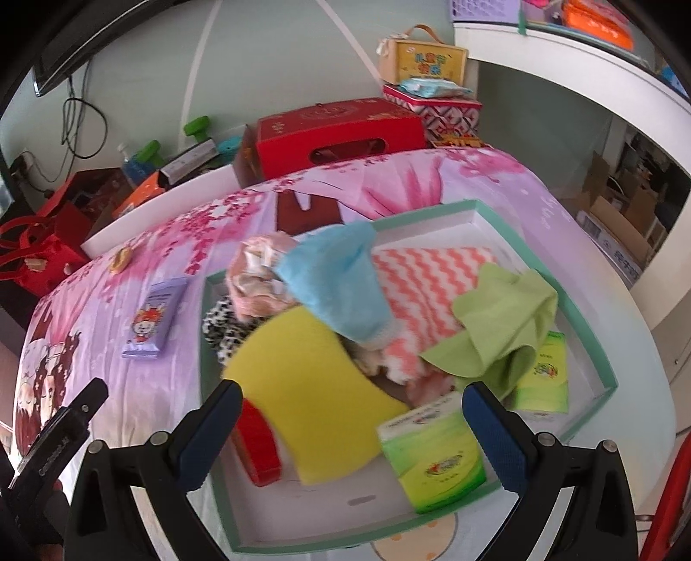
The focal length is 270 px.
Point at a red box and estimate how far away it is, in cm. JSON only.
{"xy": [322, 133], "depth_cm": 42.0}
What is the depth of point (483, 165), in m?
0.348
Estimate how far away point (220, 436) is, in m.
0.082
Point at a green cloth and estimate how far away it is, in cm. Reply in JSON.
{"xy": [507, 316], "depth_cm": 14.2}
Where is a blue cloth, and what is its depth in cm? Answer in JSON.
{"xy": [329, 273], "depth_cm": 13.2}
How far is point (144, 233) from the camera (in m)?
0.360
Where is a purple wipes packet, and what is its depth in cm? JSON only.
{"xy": [152, 322], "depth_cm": 22.2}
